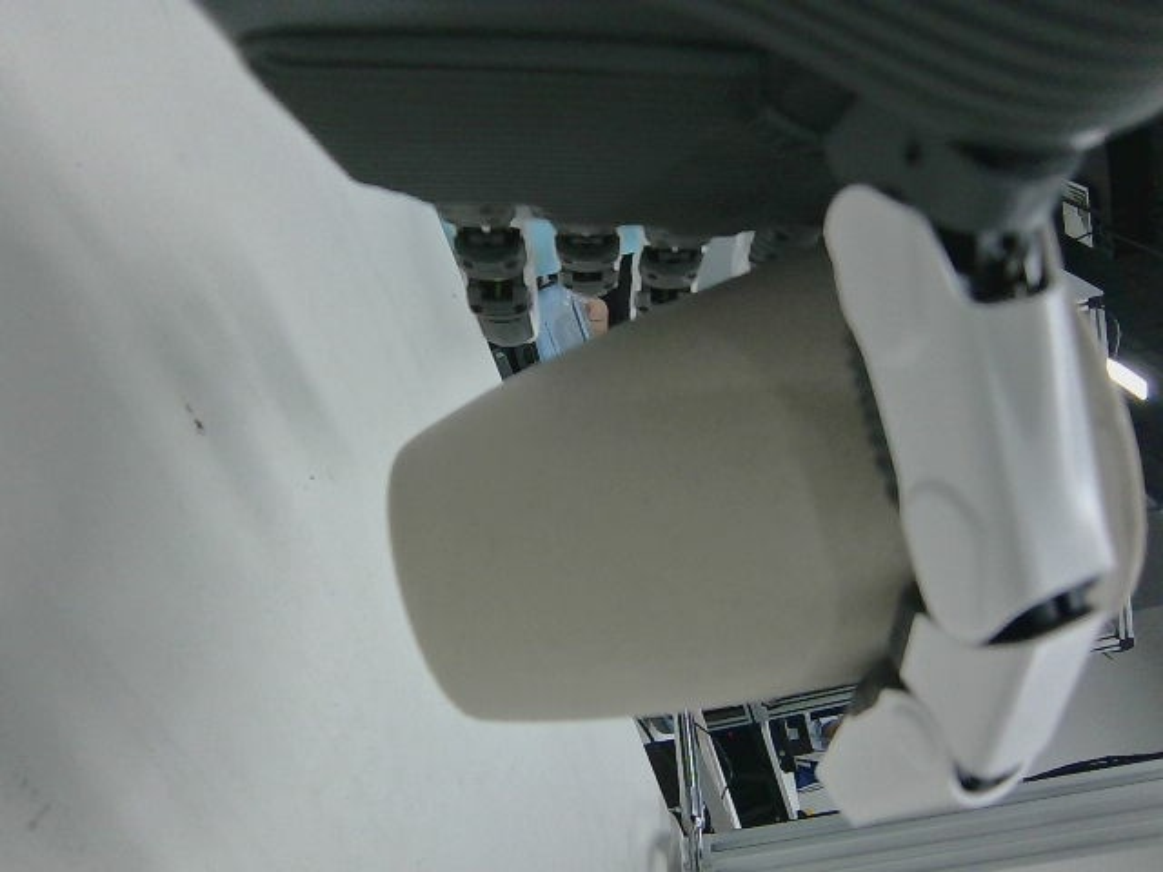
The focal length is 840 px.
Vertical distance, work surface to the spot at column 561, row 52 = 15.7 centimeters.
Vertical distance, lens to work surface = 16.6 centimeters.
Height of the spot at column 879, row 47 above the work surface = 18.0 centimeters.
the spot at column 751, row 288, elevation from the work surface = 16.8 centimeters.
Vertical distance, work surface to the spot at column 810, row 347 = 17.3 centimeters.
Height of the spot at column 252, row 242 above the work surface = 0.0 centimeters.
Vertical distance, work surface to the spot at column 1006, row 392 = 18.6 centimeters.
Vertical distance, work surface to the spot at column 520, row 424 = 13.1 centimeters.
